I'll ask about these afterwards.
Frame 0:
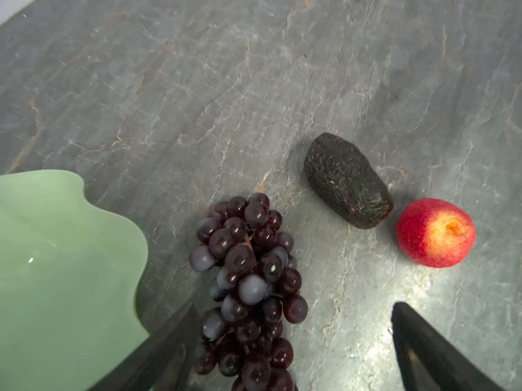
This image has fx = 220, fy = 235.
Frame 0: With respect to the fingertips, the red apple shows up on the right side of the frame.
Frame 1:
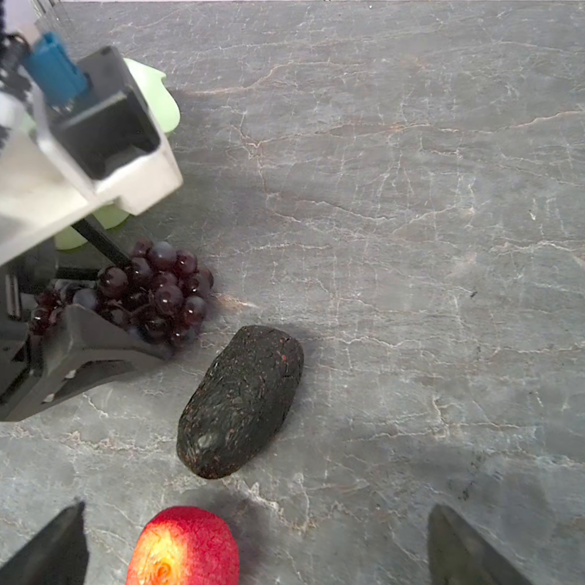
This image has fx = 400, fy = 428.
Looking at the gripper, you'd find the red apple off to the left in this shot.
